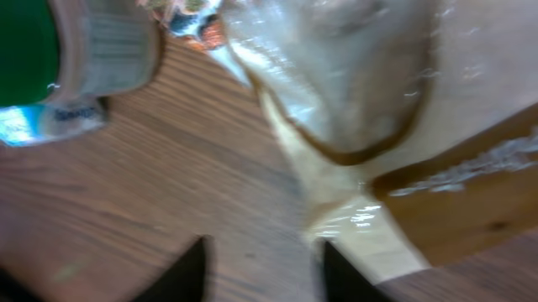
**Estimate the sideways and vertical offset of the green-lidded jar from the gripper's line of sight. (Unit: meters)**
0.097 left / 0.068 up

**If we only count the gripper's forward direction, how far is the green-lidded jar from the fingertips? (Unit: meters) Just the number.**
0.047

